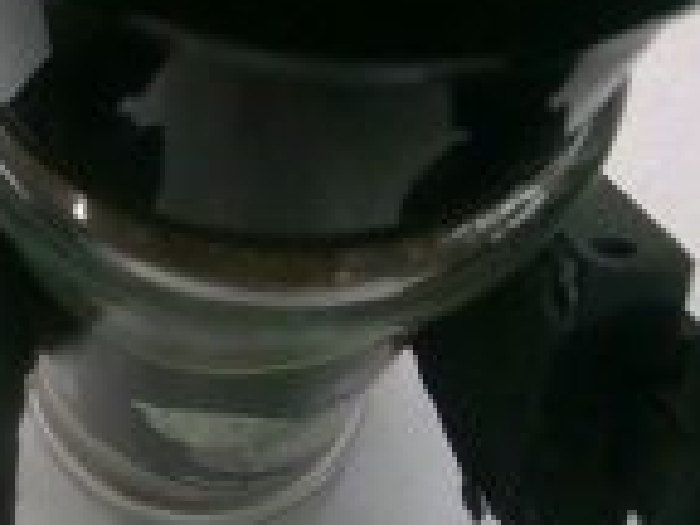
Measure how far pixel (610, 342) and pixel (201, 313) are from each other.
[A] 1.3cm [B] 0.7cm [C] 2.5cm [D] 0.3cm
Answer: [C]
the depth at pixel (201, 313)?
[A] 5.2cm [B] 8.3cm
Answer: [A]
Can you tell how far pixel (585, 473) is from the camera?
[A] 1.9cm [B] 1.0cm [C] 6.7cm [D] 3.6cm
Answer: [C]
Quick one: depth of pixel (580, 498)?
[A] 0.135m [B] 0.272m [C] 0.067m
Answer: [C]
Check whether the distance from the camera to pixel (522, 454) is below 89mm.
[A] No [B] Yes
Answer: [B]
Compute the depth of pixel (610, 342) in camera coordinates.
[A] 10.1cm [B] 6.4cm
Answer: [B]
